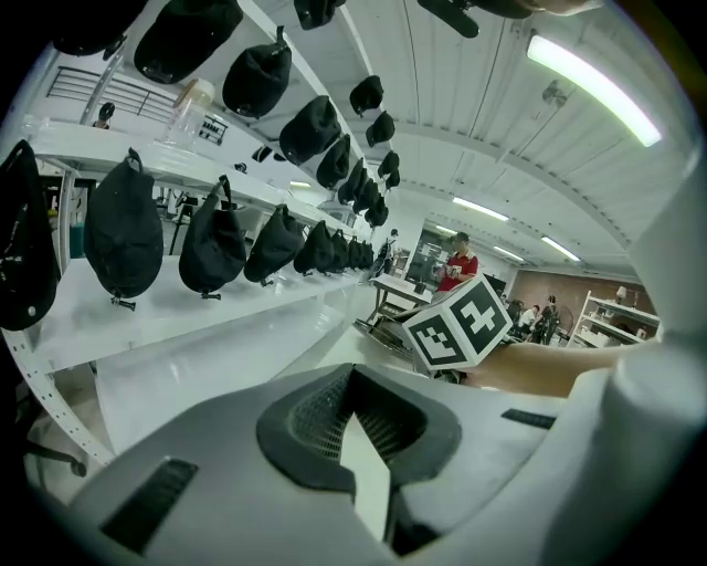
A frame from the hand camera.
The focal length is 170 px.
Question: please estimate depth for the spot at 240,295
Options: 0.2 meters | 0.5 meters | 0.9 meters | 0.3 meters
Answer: 0.5 meters

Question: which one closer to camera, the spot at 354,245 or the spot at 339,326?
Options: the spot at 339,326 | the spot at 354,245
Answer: the spot at 354,245

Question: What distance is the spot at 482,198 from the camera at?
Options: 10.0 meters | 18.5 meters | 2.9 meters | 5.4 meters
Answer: 2.9 meters

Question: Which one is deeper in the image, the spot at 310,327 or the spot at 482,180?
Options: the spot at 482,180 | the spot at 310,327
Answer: the spot at 482,180

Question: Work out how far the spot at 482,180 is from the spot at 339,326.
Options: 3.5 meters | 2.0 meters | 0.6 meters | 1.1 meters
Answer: 3.5 meters

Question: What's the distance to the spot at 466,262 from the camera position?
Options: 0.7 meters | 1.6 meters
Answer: 1.6 meters

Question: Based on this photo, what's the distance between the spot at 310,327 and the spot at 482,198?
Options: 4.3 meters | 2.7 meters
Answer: 4.3 meters

